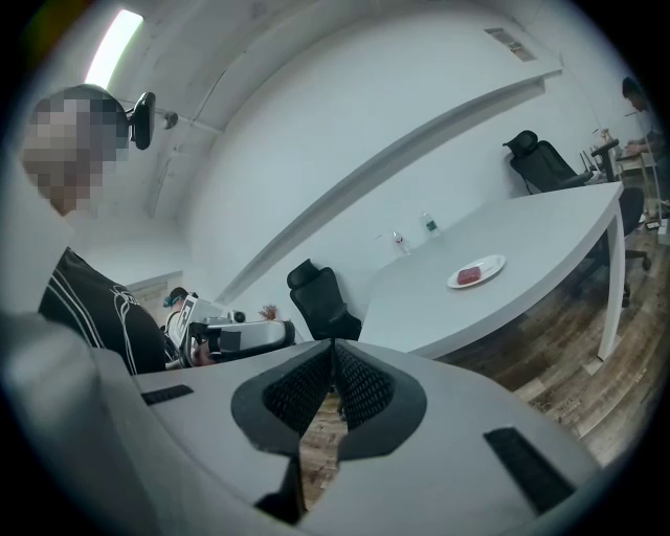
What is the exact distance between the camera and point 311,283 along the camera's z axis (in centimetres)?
138.3

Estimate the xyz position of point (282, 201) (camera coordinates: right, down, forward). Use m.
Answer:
(-0.435, -0.544, 1.236)

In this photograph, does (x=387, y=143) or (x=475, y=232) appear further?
(x=387, y=143)

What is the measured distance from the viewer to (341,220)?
1256 mm

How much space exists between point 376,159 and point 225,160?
158.6cm

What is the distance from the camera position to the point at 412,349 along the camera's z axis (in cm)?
28.8

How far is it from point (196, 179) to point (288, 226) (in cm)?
170.9

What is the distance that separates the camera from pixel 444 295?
38.5 cm

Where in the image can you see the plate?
[490, 266]

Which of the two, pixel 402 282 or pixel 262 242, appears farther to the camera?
pixel 262 242

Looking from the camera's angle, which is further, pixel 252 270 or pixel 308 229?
pixel 252 270

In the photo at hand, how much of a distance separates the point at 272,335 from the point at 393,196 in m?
1.23

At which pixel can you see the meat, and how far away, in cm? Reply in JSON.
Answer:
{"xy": [470, 274], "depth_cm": 34.3}

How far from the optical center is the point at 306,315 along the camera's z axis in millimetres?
1429

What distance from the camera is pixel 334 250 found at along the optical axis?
1342mm

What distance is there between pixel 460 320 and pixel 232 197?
192.5 cm

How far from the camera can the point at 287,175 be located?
117.2 cm

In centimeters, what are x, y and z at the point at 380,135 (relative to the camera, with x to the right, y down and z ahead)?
(31.9, -90.6, 89.0)

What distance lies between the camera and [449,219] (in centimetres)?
100.4
